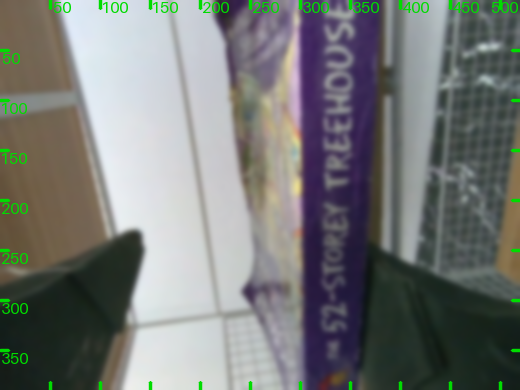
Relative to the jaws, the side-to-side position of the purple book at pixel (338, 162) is 0.026 meters right.
